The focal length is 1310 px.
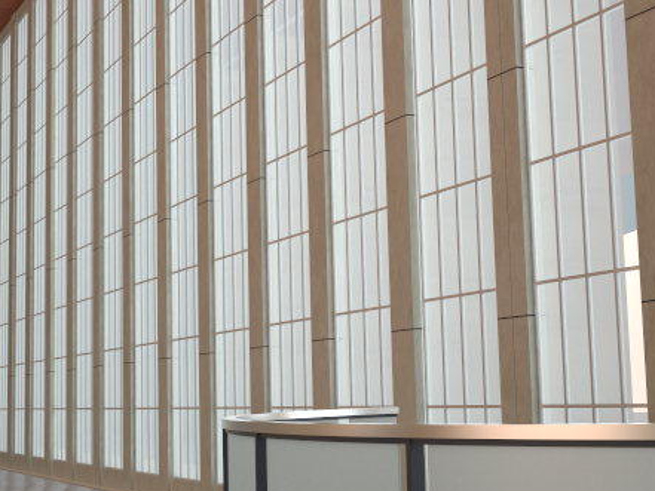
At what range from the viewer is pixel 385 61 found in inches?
873

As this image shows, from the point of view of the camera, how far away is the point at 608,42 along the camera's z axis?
16651 mm

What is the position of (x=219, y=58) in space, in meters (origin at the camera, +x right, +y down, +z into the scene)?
(-2.50, -4.33, 30.39)

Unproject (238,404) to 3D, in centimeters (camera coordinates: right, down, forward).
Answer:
(-192, 343, 2867)

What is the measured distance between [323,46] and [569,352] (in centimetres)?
955

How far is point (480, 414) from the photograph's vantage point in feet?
63.5

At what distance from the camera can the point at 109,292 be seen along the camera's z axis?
38.6 metres

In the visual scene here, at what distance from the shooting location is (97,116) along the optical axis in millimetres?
39961

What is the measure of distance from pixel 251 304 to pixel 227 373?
7.77ft

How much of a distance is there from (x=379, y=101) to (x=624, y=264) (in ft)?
24.7

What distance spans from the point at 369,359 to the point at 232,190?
7750 mm

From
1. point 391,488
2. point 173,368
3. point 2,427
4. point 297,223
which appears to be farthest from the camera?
point 2,427

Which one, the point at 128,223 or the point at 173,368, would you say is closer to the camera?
the point at 173,368

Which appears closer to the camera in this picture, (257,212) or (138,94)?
(257,212)

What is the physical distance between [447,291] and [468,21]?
164 inches

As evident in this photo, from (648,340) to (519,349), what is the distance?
2.86 metres

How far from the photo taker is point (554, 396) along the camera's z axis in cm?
1761

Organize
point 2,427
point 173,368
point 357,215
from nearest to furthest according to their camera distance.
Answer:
point 357,215 < point 173,368 < point 2,427

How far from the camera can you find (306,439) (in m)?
9.30

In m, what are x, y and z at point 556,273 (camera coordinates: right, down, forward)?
(3.09, 0.38, 17.63)

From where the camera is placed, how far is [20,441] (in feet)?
164

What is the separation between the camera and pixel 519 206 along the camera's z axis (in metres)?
18.2
